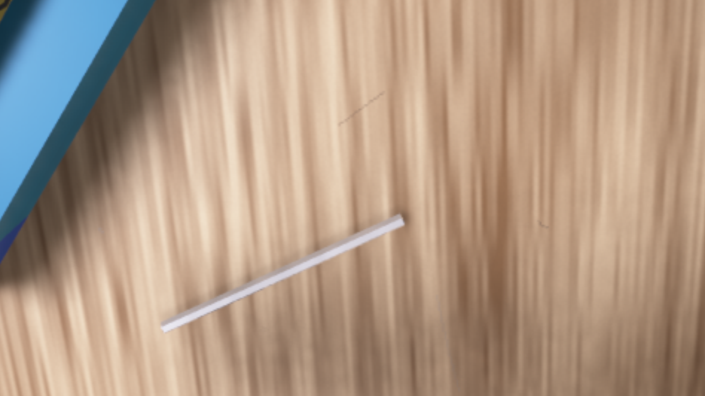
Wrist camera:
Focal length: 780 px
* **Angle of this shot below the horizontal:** 74 degrees
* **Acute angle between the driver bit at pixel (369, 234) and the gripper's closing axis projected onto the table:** 27 degrees
